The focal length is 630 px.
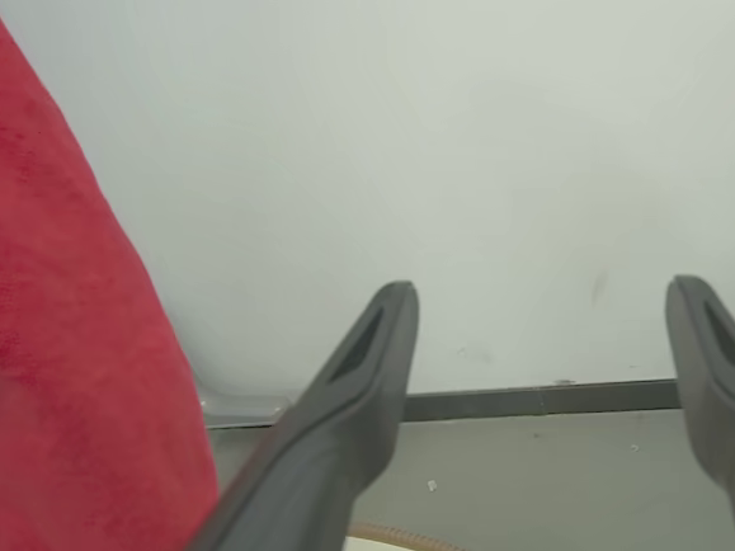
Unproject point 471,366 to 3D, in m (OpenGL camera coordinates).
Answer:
(0.126, -0.111, -0.747)

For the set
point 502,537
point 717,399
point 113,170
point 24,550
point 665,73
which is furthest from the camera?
point 113,170

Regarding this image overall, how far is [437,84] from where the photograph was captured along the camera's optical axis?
573 millimetres

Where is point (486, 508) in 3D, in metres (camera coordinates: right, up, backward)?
(0.129, -0.255, -0.669)

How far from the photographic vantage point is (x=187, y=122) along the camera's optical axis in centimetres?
70.8

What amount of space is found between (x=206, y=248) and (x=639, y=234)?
50.1cm

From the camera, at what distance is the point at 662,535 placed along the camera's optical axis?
0.557 meters

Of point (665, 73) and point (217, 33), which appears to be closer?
point (665, 73)

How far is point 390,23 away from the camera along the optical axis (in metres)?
0.561

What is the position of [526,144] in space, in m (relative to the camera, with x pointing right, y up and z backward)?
(0.147, 0.123, -0.570)

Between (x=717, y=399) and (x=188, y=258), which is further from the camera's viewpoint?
(x=188, y=258)

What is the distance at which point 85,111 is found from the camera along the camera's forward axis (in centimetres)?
75.1

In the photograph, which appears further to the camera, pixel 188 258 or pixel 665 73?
pixel 188 258

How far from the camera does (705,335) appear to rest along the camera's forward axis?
83mm

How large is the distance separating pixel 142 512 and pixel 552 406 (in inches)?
23.76

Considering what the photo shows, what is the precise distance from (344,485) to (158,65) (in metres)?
0.677

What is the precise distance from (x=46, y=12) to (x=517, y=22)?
1.575ft

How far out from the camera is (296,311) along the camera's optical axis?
0.804m

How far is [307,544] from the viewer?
7.0 cm

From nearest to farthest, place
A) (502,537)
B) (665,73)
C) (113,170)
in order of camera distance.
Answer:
(665,73) → (502,537) → (113,170)

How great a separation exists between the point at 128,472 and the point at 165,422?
0.058 ft

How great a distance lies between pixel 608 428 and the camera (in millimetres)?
692

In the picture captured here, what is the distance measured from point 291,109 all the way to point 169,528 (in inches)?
19.72
